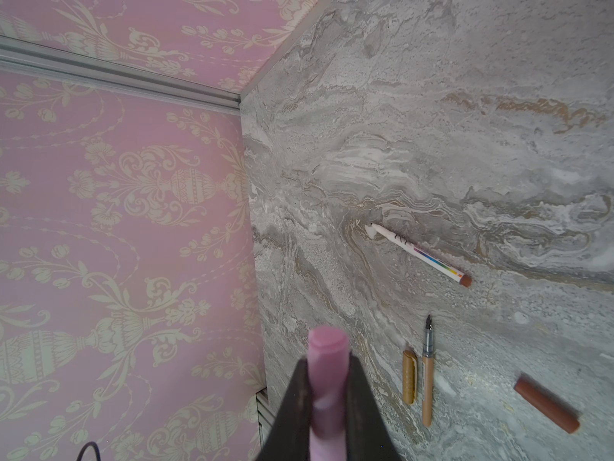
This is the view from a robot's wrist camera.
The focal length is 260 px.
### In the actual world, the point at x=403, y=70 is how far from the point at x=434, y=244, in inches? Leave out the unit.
7.4

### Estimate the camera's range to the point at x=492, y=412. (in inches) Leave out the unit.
9.5

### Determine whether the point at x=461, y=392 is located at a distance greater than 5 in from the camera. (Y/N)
Y

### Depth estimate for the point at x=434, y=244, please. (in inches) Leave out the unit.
10.7

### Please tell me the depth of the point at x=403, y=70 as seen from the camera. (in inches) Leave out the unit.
11.2

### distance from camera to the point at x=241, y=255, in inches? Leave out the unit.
27.9

